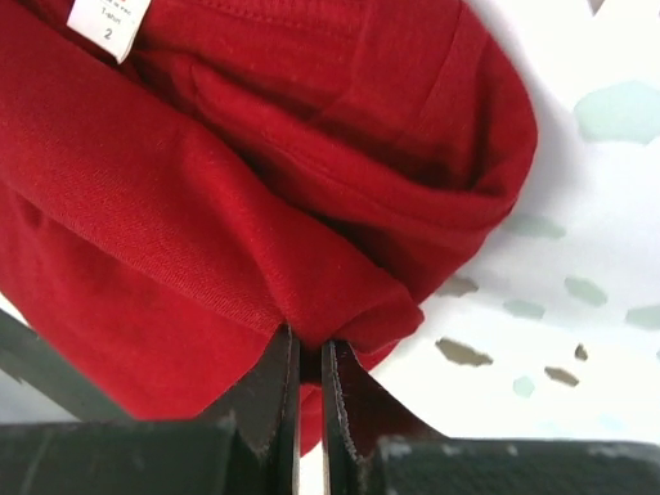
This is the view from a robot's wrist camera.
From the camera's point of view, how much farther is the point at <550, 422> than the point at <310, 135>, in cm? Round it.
4 cm
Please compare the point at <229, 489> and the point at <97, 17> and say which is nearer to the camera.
The point at <229, 489>
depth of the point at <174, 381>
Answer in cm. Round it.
21 cm
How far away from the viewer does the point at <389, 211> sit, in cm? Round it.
13 cm
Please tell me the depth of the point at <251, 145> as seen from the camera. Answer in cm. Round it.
14 cm
